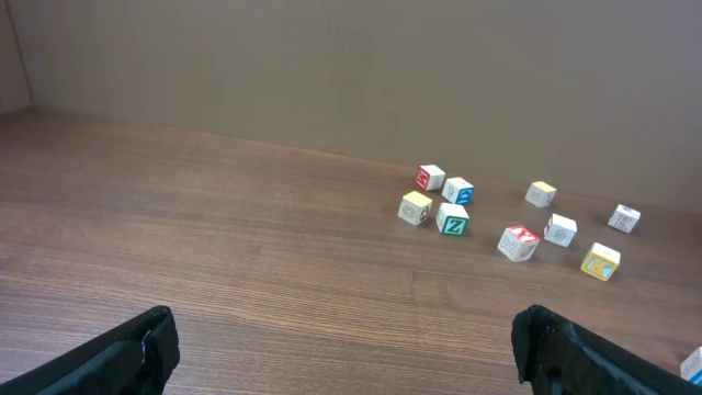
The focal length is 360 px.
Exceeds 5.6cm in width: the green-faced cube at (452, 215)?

No.

